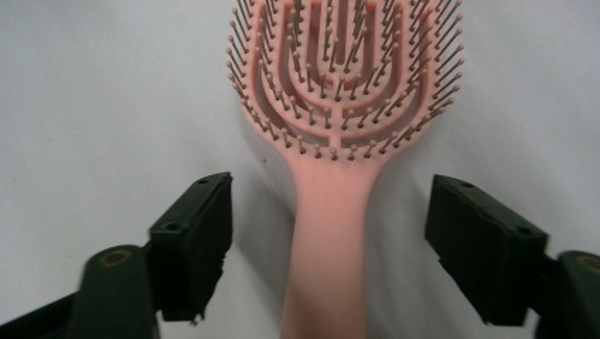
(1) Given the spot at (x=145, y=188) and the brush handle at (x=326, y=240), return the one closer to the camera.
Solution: brush handle at (x=326, y=240)
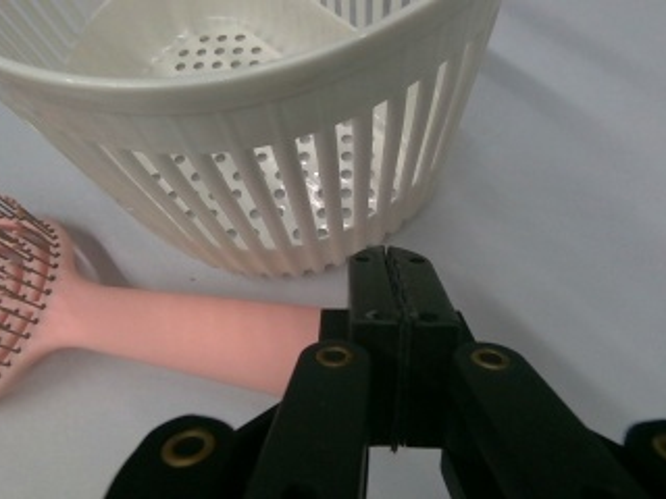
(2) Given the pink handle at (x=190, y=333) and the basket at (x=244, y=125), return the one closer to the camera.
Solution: basket
